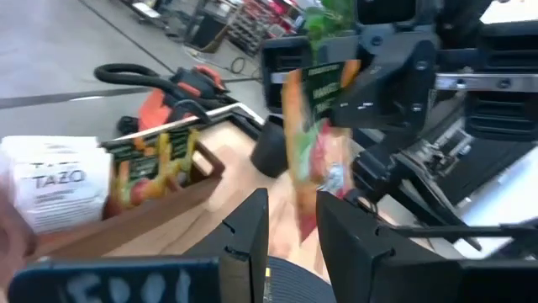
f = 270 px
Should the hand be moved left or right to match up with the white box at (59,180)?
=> left
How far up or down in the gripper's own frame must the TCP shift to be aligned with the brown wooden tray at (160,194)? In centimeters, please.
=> down: 9.8 cm
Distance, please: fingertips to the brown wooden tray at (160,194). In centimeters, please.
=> 25.4 cm
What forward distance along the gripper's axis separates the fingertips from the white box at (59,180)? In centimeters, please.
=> 9.7 cm
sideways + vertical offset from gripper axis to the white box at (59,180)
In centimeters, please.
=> left: 17.9 cm / down: 3.8 cm
